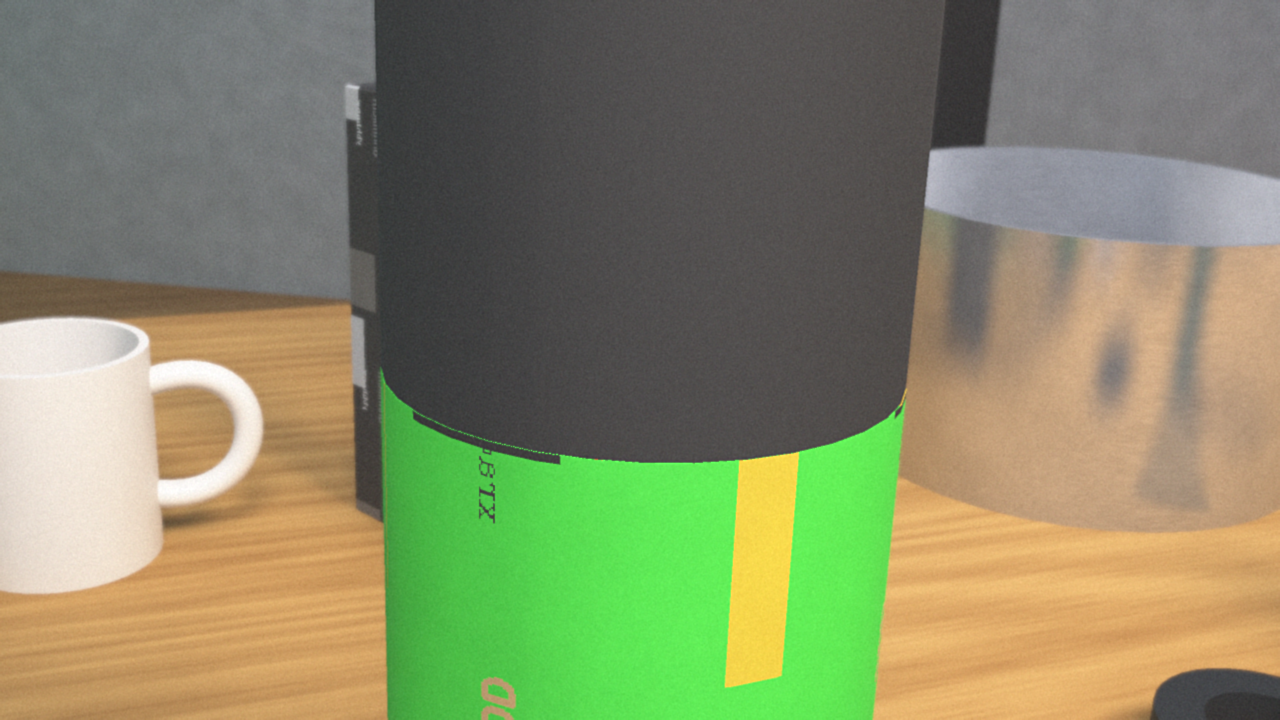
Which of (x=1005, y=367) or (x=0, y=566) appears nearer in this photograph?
(x=0, y=566)

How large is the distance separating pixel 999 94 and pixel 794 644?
2.993 metres

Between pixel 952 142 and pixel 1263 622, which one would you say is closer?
pixel 1263 622

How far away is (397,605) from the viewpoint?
23.8 centimetres

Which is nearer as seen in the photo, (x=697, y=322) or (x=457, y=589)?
(x=697, y=322)

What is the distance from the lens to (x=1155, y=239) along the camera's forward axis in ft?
2.310

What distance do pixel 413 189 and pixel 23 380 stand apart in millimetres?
299

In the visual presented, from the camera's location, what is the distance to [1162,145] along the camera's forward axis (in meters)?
3.039

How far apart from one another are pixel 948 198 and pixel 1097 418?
0.187 meters

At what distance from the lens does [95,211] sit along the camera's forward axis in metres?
3.470

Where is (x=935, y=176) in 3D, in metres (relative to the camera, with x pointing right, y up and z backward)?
(0.142, 0.088, -0.696)

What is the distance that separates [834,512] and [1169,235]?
1.764ft

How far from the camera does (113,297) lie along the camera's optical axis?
337.9 centimetres

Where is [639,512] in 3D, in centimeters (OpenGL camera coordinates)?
(0.0, -2.2, -20.7)

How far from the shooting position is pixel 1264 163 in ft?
9.903

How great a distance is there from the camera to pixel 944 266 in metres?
0.564

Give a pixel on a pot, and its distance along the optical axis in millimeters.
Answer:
[1097,340], 538 millimeters

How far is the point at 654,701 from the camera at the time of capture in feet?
0.711
